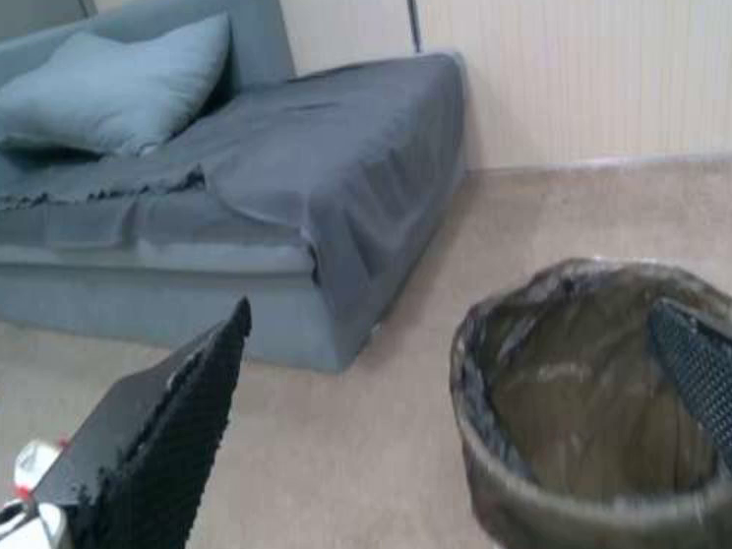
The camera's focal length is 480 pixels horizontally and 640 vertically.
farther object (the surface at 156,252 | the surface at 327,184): surface at 156,252
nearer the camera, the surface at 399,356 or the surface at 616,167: surface at 399,356
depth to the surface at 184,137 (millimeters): 1317
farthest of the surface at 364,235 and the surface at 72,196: surface at 72,196
